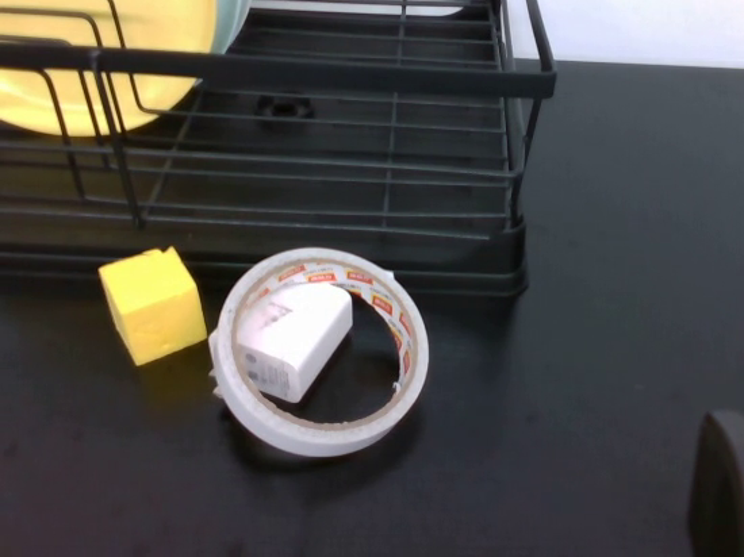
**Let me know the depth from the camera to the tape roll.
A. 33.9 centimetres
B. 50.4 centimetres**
A

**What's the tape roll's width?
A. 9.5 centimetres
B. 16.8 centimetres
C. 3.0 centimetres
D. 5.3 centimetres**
A

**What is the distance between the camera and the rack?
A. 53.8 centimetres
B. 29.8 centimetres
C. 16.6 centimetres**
A

